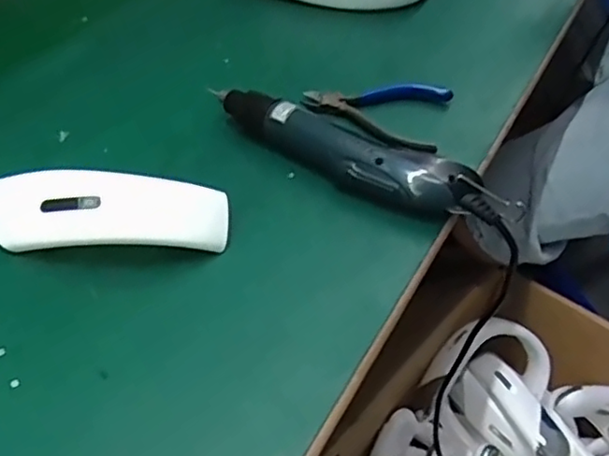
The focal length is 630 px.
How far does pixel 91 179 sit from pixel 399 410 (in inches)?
27.57

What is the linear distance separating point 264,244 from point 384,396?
1.897 ft

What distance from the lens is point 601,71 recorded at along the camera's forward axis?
3.351 feet

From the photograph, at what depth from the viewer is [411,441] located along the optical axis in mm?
964

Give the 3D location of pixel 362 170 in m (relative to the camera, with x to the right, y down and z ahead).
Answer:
(0.041, -0.041, 0.445)

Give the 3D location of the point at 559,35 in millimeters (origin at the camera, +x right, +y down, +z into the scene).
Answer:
(270, -204, 657)

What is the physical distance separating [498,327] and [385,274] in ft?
2.301

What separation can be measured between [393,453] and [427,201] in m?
0.638

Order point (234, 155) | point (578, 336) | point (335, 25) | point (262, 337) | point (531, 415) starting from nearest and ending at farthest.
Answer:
point (262, 337), point (234, 155), point (335, 25), point (531, 415), point (578, 336)

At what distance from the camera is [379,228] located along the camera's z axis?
436 millimetres

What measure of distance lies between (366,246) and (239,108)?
0.533 ft

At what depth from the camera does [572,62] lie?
1.078 meters

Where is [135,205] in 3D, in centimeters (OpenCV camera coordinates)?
(-10.5, -1.4, 40.2)

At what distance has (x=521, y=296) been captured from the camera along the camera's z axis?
106.0 cm

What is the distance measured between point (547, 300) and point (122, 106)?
77.5 centimetres

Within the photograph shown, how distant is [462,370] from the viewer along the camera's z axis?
101.2 centimetres

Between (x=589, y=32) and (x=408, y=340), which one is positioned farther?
(x=589, y=32)

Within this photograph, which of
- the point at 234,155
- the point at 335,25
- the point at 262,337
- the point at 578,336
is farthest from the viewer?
the point at 578,336

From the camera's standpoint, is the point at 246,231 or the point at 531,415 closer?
the point at 246,231

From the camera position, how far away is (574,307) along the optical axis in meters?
1.001

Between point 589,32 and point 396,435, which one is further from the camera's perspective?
point 589,32

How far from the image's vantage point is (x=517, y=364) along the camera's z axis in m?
1.079

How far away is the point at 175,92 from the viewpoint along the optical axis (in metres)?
0.535
